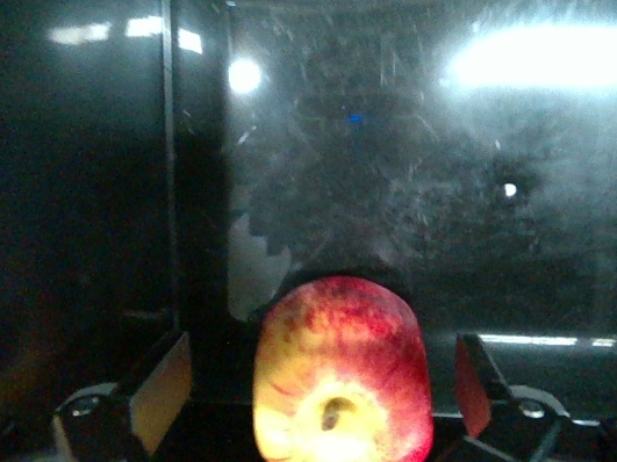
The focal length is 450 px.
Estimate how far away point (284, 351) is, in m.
0.151
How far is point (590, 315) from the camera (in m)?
0.205
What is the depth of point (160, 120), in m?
0.189
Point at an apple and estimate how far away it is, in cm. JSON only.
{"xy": [341, 391], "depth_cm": 14.1}
